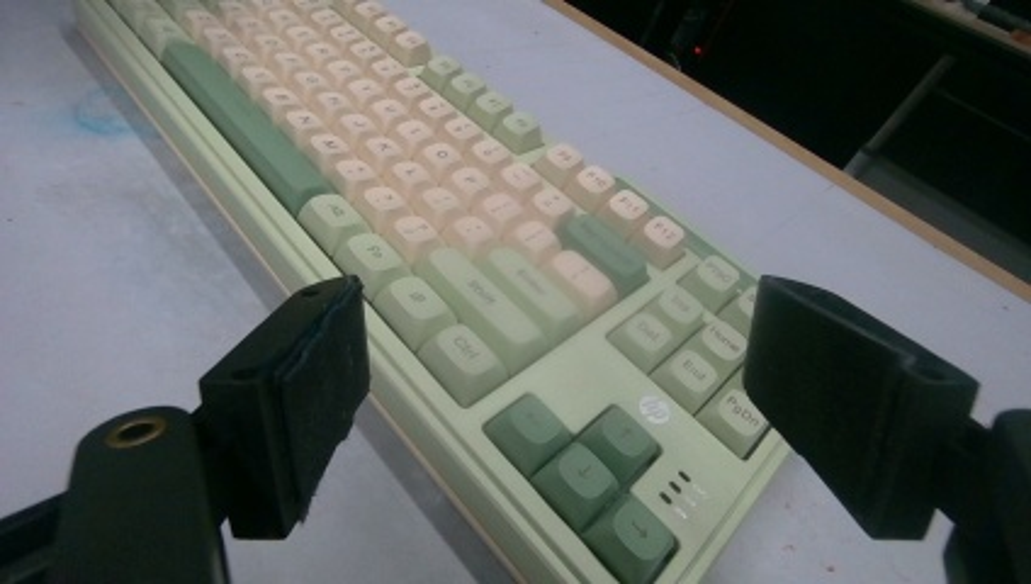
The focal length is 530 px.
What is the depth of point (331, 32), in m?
0.27
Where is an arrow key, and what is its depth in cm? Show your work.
Location: (579, 470)
Edges: (554, 461), (602, 509)
Span in pixels = √((602 - 554)² + (509 - 461)²) = 68 px
Real span ≈ 1.7 cm
Depth = focal length × real span / span in pixels = 530 × 1.7 / 68 = 13.2 cm
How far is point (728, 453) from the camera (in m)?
0.16
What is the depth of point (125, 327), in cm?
16.2
